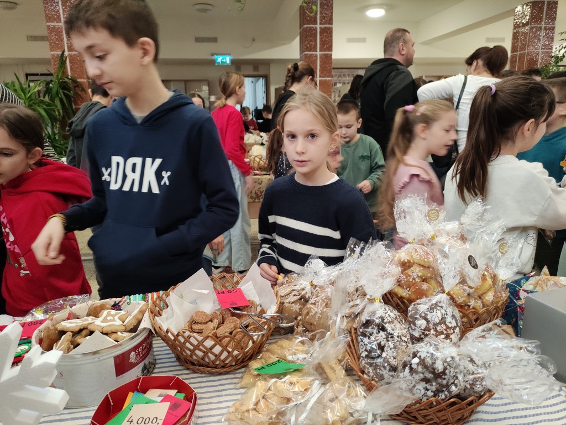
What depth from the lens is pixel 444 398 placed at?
71 centimetres

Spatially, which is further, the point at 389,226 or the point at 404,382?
the point at 389,226

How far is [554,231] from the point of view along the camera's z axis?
1936 millimetres

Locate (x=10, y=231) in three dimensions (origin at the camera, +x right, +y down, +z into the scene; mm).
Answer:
(-1076, 74, 1487)

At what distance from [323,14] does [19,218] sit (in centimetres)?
484

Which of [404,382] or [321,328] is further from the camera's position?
[321,328]

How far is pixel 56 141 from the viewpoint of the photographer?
454cm

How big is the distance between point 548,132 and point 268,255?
84.5 inches

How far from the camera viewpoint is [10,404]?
0.57 m

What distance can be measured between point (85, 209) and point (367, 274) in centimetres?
102

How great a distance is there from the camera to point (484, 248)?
1038 millimetres

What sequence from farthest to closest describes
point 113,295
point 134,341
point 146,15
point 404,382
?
point 113,295 → point 146,15 → point 134,341 → point 404,382

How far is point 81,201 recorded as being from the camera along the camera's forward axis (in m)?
1.68

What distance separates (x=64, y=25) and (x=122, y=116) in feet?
0.98

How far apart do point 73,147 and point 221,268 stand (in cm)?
175

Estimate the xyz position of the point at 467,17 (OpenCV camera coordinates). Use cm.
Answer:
(414, -436, 844)

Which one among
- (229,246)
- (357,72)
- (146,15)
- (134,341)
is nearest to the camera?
(134,341)

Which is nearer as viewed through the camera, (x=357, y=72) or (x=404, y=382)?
(x=404, y=382)

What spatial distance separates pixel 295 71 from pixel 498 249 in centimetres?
261

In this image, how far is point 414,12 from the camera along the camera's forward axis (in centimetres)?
945

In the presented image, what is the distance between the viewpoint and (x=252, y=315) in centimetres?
93

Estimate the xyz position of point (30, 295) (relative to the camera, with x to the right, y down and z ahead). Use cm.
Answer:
(-101, 33, 151)

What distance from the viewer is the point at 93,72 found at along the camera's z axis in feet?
3.41
